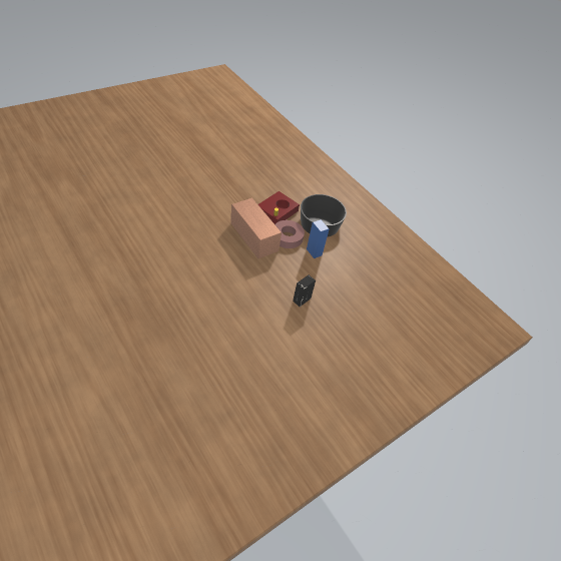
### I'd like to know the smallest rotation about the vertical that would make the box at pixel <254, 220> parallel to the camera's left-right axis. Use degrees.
58

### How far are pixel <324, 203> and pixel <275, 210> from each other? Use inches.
5.0

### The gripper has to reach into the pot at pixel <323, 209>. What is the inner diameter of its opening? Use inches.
3.9

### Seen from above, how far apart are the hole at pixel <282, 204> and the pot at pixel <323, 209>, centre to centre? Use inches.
3.7

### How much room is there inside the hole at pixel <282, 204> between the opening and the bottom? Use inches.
0.6

